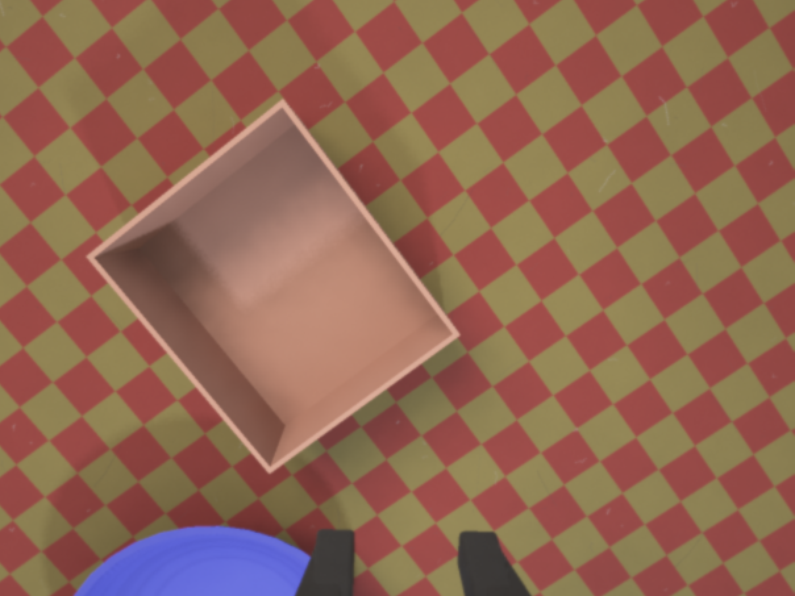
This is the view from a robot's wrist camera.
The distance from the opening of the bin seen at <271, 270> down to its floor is 3.8 cm.
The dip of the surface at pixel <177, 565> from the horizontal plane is 26°.
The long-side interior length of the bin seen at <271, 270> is 9.3 cm.
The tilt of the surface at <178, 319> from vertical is 0°.
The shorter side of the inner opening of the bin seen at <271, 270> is 7.9 cm.
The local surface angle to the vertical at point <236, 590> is 90°.
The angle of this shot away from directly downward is 10°.
